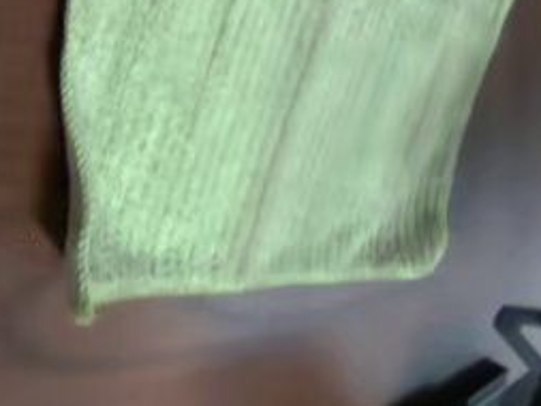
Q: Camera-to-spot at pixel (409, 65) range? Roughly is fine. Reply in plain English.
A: Approximately 38 centimeters.
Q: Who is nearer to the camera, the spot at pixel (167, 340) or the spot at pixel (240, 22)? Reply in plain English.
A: The spot at pixel (240, 22) is nearer the lens.
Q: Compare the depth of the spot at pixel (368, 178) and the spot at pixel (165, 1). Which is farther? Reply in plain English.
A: The spot at pixel (368, 178) is further away.
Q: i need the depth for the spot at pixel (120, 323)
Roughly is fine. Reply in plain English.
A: I'd say 28 centimeters.
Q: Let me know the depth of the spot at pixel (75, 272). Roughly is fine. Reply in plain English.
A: 24 centimeters or so.
